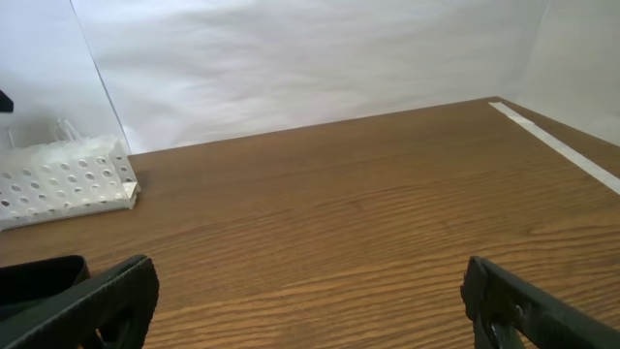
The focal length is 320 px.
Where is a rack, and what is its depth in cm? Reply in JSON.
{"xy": [63, 179], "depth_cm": 41.8}
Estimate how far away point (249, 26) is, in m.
0.536
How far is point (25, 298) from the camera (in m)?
0.316
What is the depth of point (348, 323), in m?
0.273
